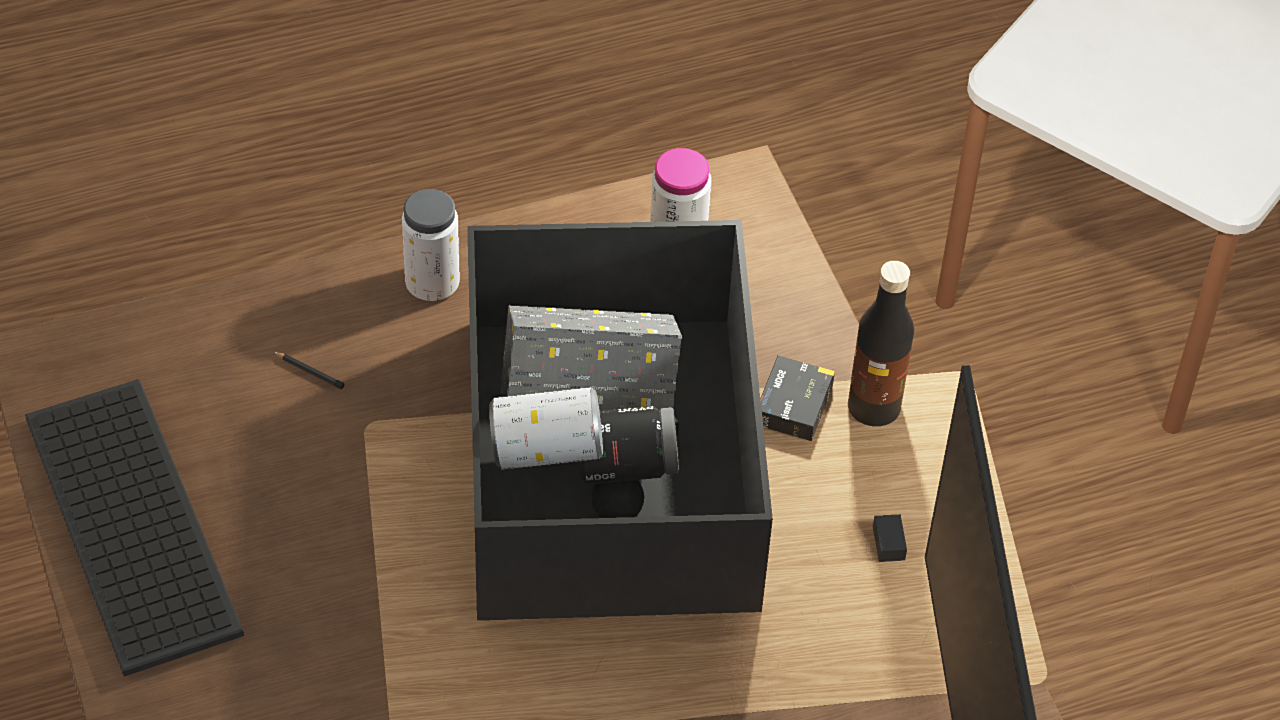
the box located at [795, 397] → the keyboard located at [133, 527] length - 0.73 meters
depth reading for the can located at [546, 428] - 2.90 meters
the spot at pixel [754, 442] depth estimate - 2.96 meters
lens-to-keyboard located at [133, 527] distance - 3.02 meters
the jar located at [634, 446] depth - 2.97 meters
depth order the spot at pixel [579, 501] vs the spot at pixel [35, 69] - farther - The spot at pixel [35, 69]
distance from camera to the spot at pixel [544, 574] - 2.92 meters
depth reading for the spot at pixel [446, 231] - 3.16 meters
